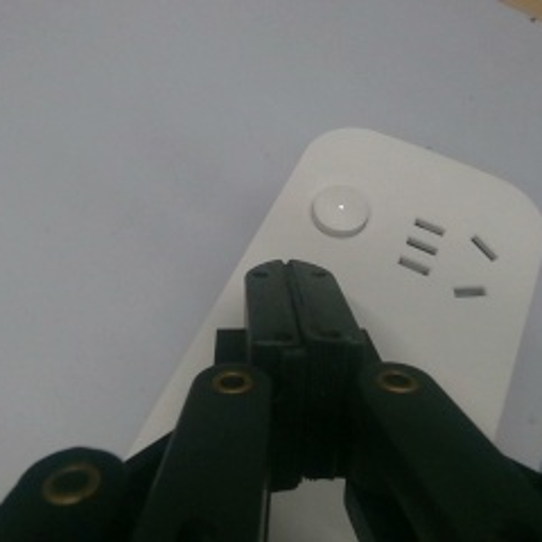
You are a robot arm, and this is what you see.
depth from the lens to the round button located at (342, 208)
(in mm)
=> 128 millimetres
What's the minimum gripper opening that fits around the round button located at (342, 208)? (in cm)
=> 1.5 centimetres
